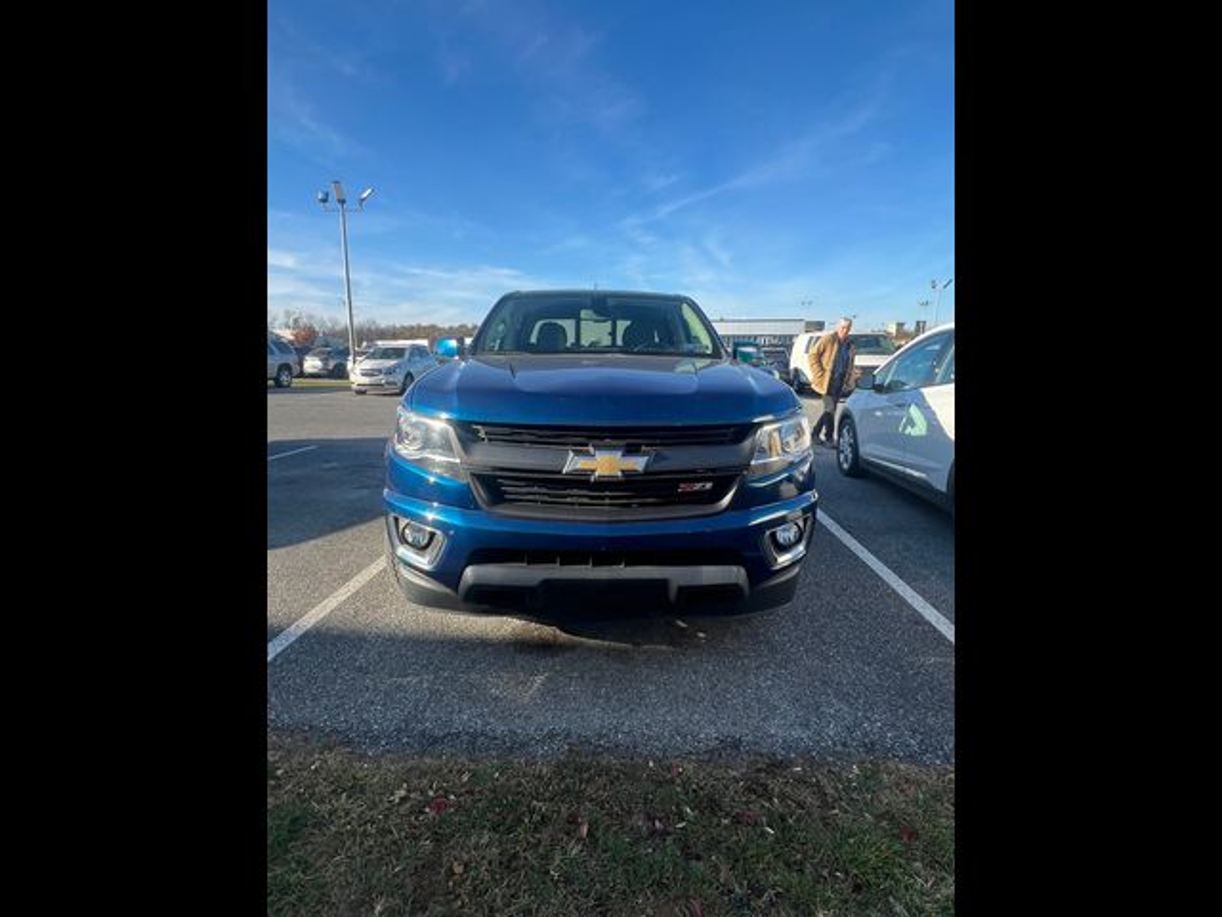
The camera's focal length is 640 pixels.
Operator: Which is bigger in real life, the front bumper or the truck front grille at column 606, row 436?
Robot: The front bumper.
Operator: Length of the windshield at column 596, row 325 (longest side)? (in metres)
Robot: ~1.62 metres.
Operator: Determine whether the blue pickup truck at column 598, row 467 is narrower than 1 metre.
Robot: No.
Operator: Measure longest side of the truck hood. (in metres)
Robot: ~1.74 metres.
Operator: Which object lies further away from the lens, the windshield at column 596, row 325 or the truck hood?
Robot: The windshield.
